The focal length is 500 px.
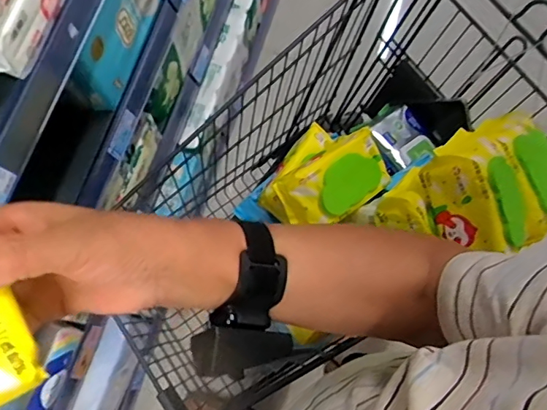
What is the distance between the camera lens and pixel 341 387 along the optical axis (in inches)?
18.14

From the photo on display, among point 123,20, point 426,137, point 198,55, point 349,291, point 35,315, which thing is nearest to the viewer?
point 35,315

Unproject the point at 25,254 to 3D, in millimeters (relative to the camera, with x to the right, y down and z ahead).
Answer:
(-128, 25, 258)

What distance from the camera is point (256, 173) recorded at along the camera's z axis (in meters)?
1.09

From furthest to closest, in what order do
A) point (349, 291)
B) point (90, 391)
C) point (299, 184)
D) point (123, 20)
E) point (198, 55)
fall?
point (198, 55) > point (90, 391) > point (123, 20) > point (299, 184) > point (349, 291)

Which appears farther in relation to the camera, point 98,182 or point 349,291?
point 98,182

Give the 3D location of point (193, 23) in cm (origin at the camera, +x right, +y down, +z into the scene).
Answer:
(-17.0, -38.7, 106.5)

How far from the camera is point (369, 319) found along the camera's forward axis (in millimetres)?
380

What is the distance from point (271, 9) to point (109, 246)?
55.32 inches

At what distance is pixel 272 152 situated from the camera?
3.588 feet

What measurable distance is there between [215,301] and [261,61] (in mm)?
1375

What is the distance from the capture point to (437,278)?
0.37m

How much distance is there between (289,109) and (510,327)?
2.408ft

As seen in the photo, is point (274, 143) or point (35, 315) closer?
point (35, 315)

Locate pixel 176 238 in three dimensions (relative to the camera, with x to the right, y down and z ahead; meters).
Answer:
(-0.062, 0.022, 0.316)

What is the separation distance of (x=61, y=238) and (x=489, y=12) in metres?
0.67

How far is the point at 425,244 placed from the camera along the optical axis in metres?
0.39

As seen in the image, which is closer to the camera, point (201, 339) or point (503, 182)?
point (201, 339)

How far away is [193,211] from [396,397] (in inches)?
29.29

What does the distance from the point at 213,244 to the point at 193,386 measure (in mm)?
561

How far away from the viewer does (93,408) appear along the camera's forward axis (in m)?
1.02

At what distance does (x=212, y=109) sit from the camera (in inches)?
49.75

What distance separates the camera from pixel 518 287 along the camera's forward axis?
1.004 feet
